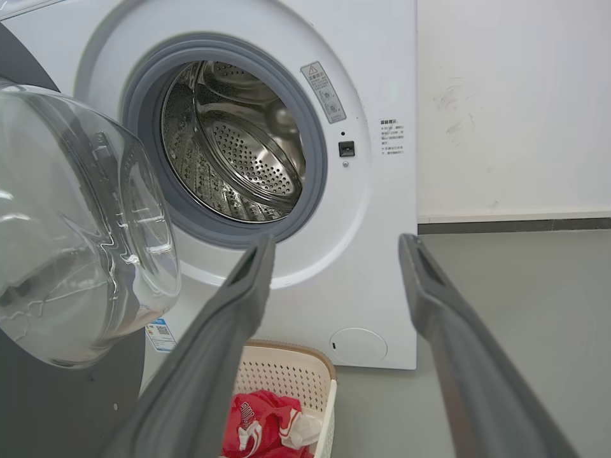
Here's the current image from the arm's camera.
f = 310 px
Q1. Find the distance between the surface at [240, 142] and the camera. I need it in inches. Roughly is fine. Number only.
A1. 35

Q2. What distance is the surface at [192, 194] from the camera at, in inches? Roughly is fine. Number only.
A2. 26

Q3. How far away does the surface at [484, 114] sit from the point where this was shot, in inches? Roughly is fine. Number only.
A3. 35

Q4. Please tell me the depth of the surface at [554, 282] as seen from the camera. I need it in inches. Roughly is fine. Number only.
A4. 31

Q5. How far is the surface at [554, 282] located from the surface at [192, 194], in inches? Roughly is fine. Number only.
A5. 37

